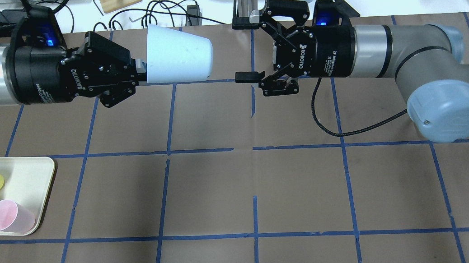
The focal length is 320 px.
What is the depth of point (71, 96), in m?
0.421
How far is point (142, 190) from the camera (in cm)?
85.3
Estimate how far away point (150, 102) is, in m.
0.969
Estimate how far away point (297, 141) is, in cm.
88.5
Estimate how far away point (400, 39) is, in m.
0.434
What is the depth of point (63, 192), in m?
0.863
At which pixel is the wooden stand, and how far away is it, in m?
(110, 1), 1.260 m
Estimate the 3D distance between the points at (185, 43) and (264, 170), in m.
0.496
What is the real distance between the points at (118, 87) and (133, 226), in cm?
46.9
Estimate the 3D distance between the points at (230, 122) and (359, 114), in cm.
37.4
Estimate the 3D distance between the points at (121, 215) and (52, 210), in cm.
18.9
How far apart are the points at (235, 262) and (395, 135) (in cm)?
54.9
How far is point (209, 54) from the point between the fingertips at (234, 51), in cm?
6.6
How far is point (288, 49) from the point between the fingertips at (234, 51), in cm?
8.4
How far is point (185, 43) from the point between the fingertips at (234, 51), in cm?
8.8
